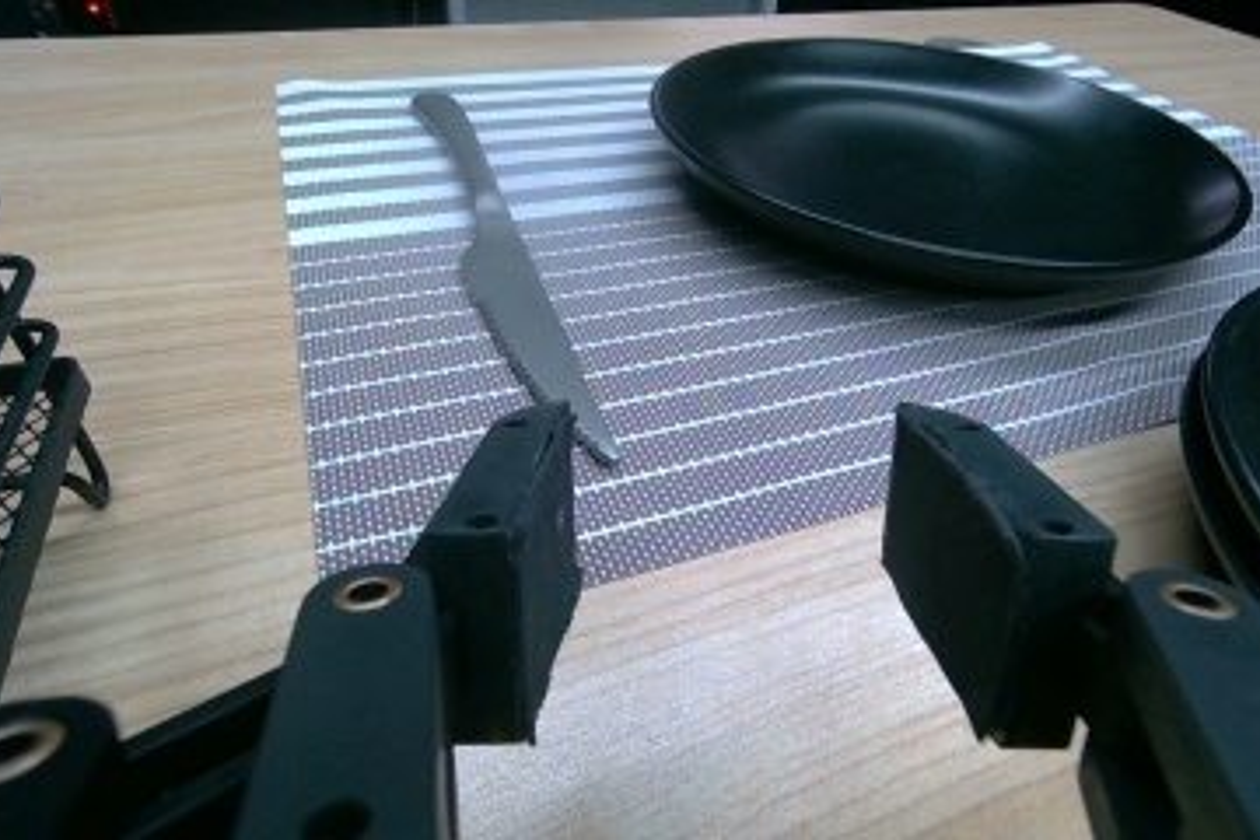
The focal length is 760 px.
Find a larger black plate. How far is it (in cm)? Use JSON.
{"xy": [971, 169], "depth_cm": 29.8}
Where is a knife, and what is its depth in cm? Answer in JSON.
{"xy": [502, 274], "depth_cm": 22.7}
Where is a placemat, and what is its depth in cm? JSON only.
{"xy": [757, 348], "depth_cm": 21.2}
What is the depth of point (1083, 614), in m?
0.07
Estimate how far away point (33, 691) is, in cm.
12.6
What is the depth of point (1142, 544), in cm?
16.8
